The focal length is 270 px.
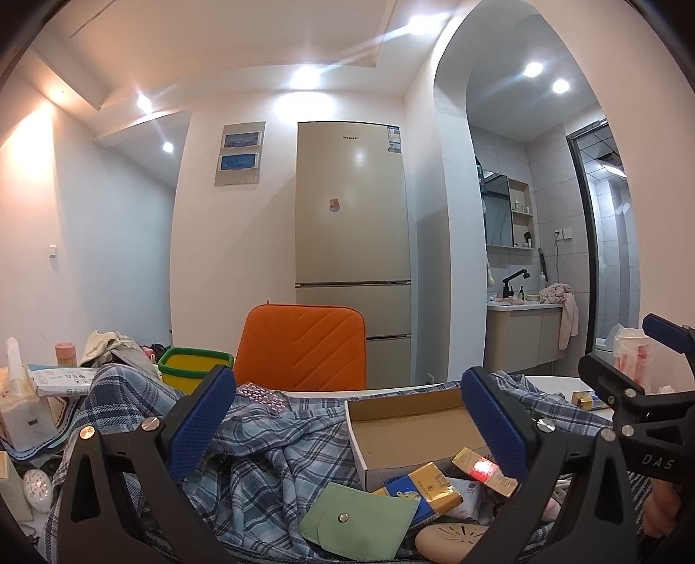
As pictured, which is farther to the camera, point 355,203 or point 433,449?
point 355,203

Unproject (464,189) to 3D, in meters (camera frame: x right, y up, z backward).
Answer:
(0.664, 0.558, -1.315)

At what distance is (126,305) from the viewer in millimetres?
2239

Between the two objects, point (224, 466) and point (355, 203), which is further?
point (355, 203)

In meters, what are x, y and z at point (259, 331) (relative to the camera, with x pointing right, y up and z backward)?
(-0.230, -0.111, -0.681)

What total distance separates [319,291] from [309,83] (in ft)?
5.312

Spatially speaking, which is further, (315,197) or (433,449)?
(315,197)

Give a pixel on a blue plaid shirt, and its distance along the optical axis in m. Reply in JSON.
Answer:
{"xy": [260, 460], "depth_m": 0.265}

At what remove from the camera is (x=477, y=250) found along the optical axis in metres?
1.327

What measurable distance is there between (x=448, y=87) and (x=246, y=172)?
145.0 cm

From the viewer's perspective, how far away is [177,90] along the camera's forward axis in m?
1.318

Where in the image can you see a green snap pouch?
(356, 521)

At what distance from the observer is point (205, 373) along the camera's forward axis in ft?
1.243

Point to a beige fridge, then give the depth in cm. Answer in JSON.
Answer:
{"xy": [352, 226], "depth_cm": 116.8}

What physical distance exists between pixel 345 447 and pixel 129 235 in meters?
3.230

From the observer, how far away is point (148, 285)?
263.9 cm

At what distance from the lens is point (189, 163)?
153.7 centimetres

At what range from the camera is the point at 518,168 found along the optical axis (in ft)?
6.008

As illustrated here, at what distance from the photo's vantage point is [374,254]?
1.182 m

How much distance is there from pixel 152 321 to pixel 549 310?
13.129 feet
